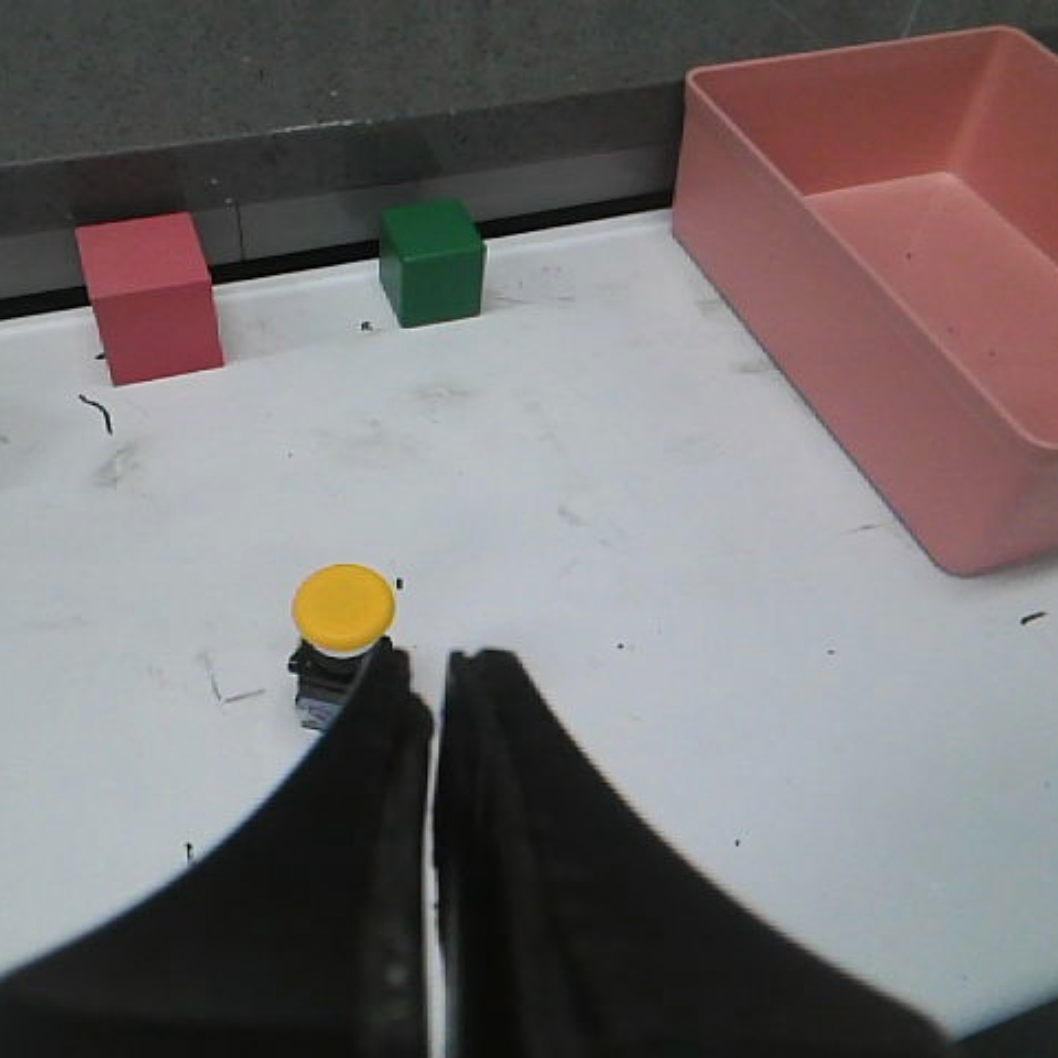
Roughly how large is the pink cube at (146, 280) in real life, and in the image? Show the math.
Real size: about 8.2 cm
Opposite edges: (135, 219), (165, 375)
Apparent size = sqrt((165 - 135)^2 + (375 - 219)^2) = 159 px
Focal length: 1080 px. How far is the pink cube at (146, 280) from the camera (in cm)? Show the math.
Depth = focal length * real size / apparent size = 1080 * 8.2 / 159 = 55.7 cm
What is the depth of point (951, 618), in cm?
49.8
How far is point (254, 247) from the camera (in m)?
0.627
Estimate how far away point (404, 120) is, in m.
0.590
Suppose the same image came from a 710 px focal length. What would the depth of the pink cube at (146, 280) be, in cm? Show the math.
Depth = focal length * real size / apparent size = 710 * 8.2 / 159 = 36.6 cm
